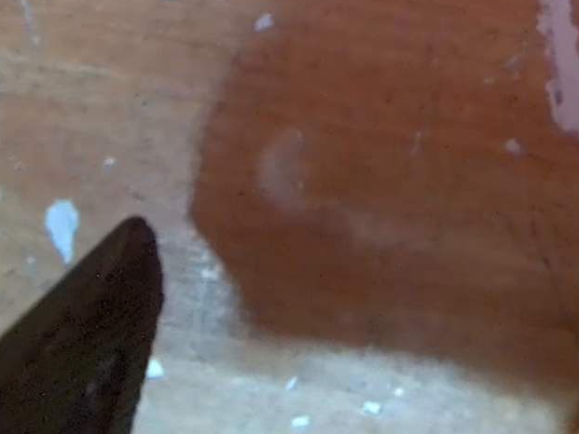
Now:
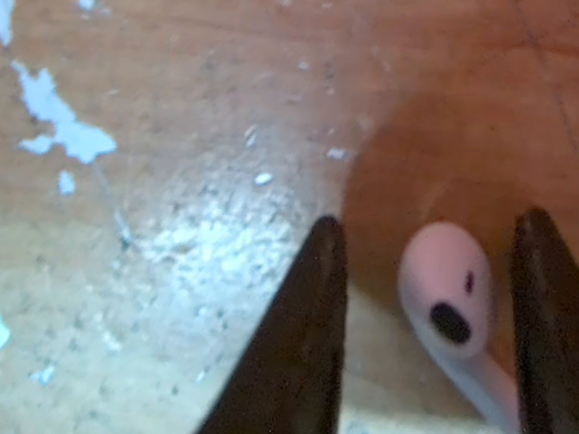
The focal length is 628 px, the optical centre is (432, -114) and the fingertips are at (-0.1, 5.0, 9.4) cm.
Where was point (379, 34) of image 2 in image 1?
[420, 298]
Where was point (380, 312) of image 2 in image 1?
out of view
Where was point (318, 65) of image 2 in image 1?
[360, 320]
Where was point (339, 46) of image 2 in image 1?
[382, 304]
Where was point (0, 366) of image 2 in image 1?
out of view
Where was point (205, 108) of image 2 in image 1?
[249, 347]
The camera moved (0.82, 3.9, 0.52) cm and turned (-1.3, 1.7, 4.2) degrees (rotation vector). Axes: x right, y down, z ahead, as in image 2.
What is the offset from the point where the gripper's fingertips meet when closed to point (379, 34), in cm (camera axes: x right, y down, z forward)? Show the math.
In image 1: (420, 298)
Lens distortion: small
Corrected for the turn = (420, 298) rotated by (1.3, -1.7, -4.2) degrees = (431, 278)
Shift in y = 278 - 34 = 244 px
Pixels from centre = 278 - (-114) = 392 px
Depth = (focal length · move down - pixels from centre · move ahead) / shift = (628 · 3.9 - 392 · 0.52) / 244 = (2449.2 - 203.84) / 244 = 2245.36 / 244 = 9.2 cm
Right of the camera ≈ -0.8 cm
Down from the camera ≈ 2.0 cm
From the fingertips = (right, down, depth) - fingertips = (-0.8, 2.0, 9.2) - (-0.1, 5.0, 9.4) = (-0.7, -3.0, -0.2) cm
Between the fingers? no
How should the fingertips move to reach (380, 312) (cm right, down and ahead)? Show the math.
In image 1: out of view, so can't triangulate
Estimated depth ≈ 10.0 cm
Right of the camera ≈ -0.8 cm
Down from the camera ≈ 6.4 cm
From the fingertips = (right, down, depth) - fingertips = (-0.8, 6.4, 10.0) - (-0.1, 5.0, 9.4) = (-0.7, 1.4, 0.6) cm
Between the fingers? maybe
